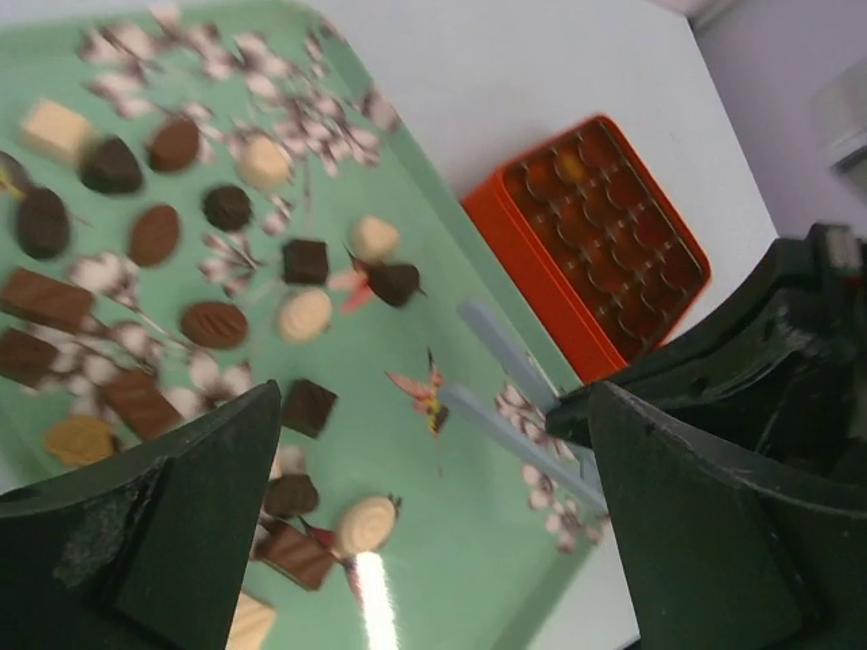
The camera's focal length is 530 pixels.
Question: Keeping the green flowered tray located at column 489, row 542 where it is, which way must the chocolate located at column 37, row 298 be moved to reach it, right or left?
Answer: Right

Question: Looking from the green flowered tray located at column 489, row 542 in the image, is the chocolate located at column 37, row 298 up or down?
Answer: Up

